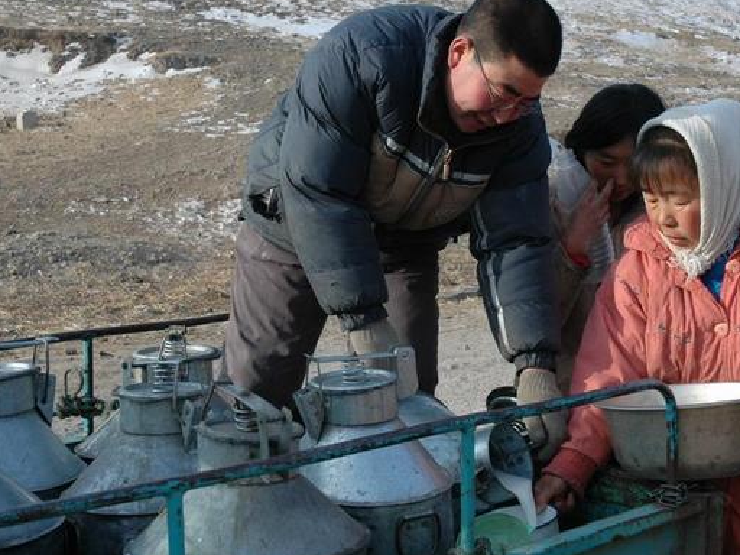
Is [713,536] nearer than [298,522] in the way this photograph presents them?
No

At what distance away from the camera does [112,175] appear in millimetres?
15224

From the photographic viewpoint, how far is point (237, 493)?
2220 mm

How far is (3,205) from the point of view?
540 inches

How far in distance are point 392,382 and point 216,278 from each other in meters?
8.13

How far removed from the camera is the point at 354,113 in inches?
121

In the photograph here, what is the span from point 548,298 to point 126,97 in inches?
714

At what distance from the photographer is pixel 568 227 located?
142 inches

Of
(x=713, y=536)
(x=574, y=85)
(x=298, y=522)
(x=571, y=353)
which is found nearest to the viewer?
(x=298, y=522)

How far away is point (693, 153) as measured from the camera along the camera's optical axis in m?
2.75

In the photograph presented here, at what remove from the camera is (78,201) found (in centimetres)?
1382

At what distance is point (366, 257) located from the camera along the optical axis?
304cm

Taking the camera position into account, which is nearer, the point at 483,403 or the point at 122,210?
the point at 483,403

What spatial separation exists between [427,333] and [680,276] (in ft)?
4.07

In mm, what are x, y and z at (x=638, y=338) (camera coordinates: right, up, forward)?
(613, -140, 2914)

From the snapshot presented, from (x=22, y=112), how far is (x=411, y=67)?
1737cm

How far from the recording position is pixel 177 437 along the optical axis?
260cm

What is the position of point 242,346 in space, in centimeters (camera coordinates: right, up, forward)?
(-38, -21, 383)

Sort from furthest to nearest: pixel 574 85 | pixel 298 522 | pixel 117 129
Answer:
pixel 574 85 → pixel 117 129 → pixel 298 522

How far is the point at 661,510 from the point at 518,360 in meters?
0.63

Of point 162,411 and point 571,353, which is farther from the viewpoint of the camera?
point 571,353

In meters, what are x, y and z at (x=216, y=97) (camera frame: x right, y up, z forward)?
(-2.35, 2.75, 19.63)

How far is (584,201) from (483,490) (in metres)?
1.14
